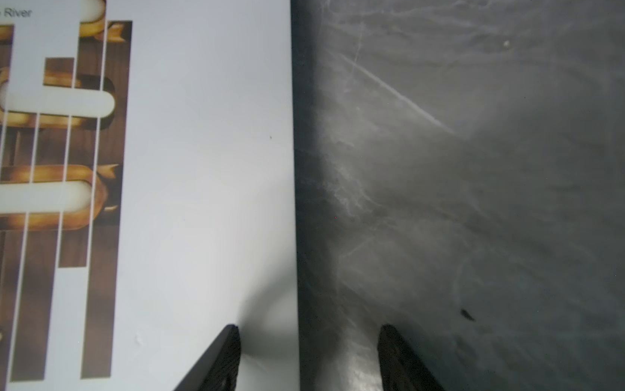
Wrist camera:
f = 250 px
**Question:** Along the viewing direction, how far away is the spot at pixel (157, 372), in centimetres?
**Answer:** around 9.7 centimetres

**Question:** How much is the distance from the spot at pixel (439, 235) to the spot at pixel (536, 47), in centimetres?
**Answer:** around 6.5 centimetres

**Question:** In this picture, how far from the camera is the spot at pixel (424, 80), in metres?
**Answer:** around 0.099 metres

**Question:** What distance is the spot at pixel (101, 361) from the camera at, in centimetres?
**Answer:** around 9.7 centimetres

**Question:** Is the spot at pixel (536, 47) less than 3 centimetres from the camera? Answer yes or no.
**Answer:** no

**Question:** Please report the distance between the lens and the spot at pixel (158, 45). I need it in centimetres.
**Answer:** around 11.1 centimetres

